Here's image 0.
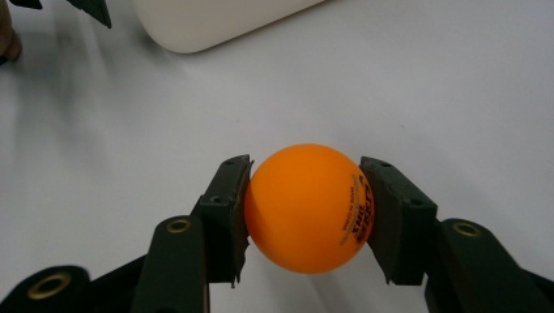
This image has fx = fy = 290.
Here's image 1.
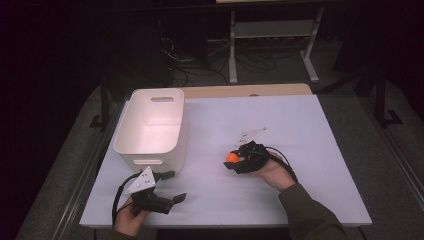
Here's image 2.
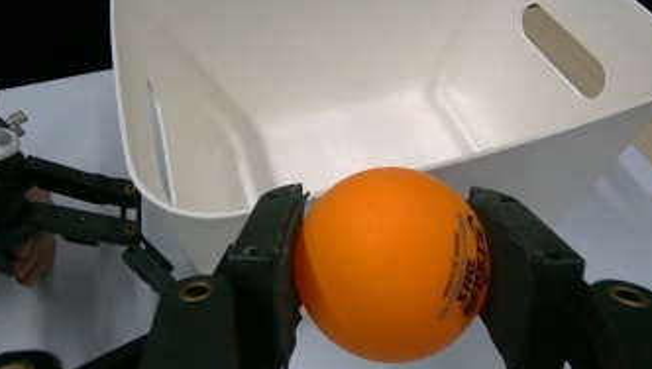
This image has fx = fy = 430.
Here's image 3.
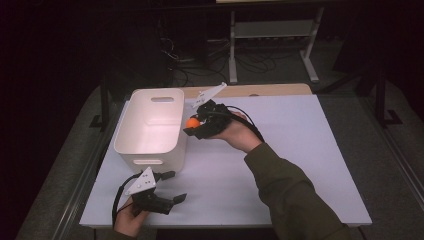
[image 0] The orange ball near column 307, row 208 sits 73 mm from the camera.
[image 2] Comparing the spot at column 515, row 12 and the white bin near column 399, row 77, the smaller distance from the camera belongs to the spot at column 515, row 12.
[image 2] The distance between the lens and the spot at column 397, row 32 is 331 mm.
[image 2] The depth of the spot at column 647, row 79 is 217 mm.
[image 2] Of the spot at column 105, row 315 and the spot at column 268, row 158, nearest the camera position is the spot at column 105, row 315.
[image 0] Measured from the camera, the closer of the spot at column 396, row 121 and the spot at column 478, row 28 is the spot at column 396, row 121.
